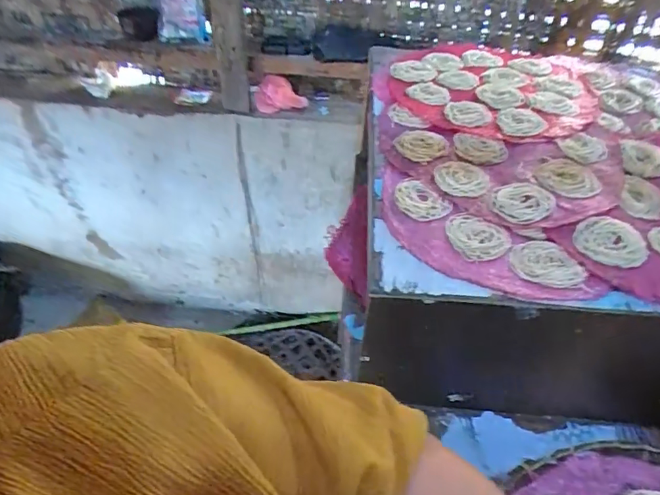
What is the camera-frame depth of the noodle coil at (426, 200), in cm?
60.3
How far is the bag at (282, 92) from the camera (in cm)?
116.1
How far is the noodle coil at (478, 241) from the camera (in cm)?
56.8
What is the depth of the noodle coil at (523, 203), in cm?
60.1
